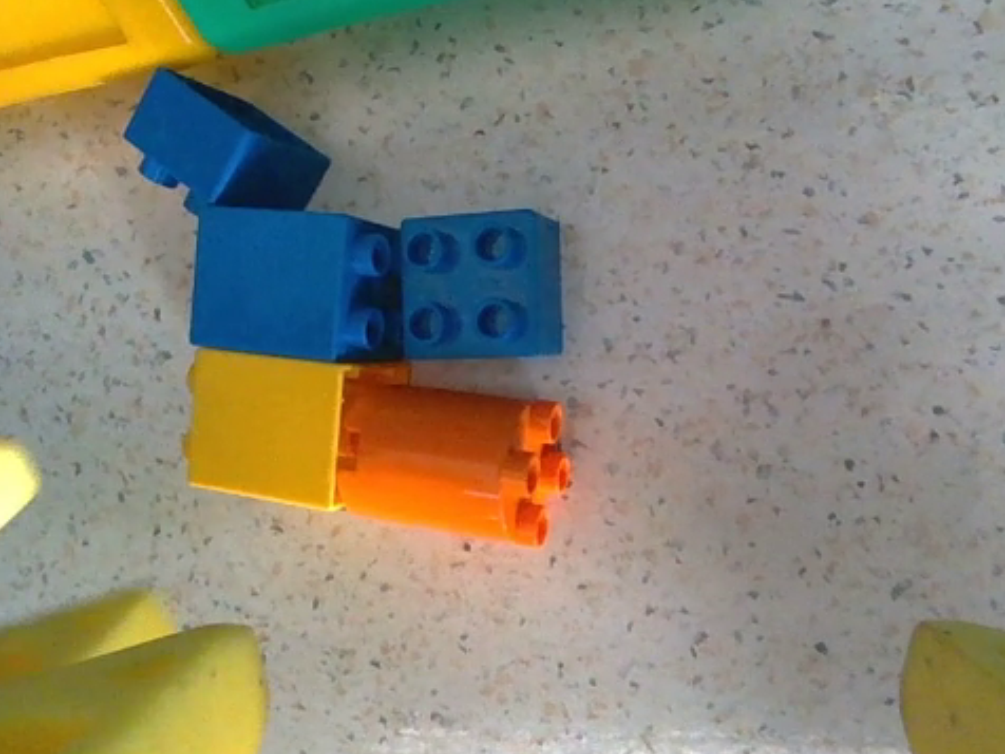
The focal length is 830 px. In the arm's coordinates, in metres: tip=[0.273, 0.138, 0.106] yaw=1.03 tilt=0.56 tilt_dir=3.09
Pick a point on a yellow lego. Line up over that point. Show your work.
Yellow lego: at (262, 440)
Spot straight below the gripper: (702, 525)
Error right in the picture ≈ -0.090 m
Error up in the picture ≈ 0.020 m
Picture right, in the arm's axes = (cos(yaw), sin(yaw)) = (cos(1.03), sin(1.03)) = (0.515, 0.857)
Picture up, in the arm's axes = (-sin(yaw), cos(yaw)) = (-0.857, 0.515)
Move = error right × picture right + error up × picture up = -0.090 × (0.515, 0.857) + 0.020 × (-0.857, 0.515) = (-0.063, -0.067) m
Goal = tip + move = (0.273, 0.138) + (-0.063, -0.067) = (0.210, 0.071) m
Distance to move = √((-0.063)² + (-0.067)²) = 0.092 m
Already lined up (within 0.02 m)? 0.092 ≥ 0.02, so no
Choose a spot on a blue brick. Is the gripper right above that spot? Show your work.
Blue brick: at (478, 271)
Spot straight below the gripper: (702, 525)
Error right in the picture ≈ -0.044 m
Error up in the picture ≈ 0.056 m
Picture right, in the arm's axes = (cos(yaw), sin(yaw)) = (cos(1.03), sin(1.03)) = (0.515, 0.857)
Picture up, in the arm's axes = (-sin(yaw), cos(yaw)) = (-0.857, 0.515)
Move = error right × picture right + error up × picture up = -0.044 × (0.515, 0.857) + 0.056 × (-0.857, 0.515) = (-0.071, -0.009) m
Goal = tip + move = (0.273, 0.138) + (-0.071, -0.009) = (0.202, 0.129) m
Distance to move = √((-0.071)² + (-0.009)²) = 0.072 m
Lined up (within 0.02 m)? 0.072 ≥ 0.02, so no
